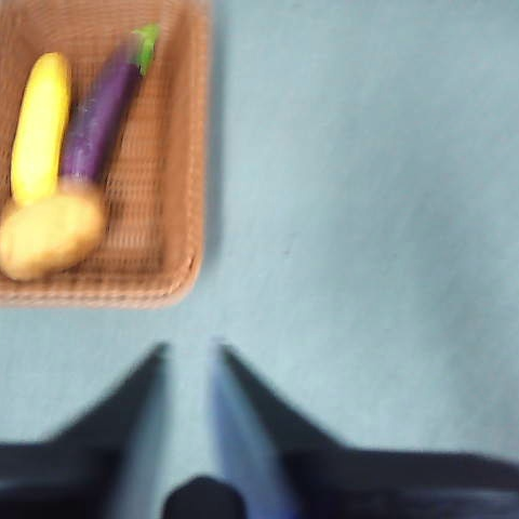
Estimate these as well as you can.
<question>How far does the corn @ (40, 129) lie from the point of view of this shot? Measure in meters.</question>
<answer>0.428 meters</answer>
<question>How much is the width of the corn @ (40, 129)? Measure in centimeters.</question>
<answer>4.0 centimeters</answer>
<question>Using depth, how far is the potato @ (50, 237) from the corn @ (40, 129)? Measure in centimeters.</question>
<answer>10.8 centimeters</answer>
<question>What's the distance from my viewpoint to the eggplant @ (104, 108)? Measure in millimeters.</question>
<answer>436 millimeters</answer>
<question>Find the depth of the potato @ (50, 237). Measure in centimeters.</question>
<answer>38.5 centimeters</answer>
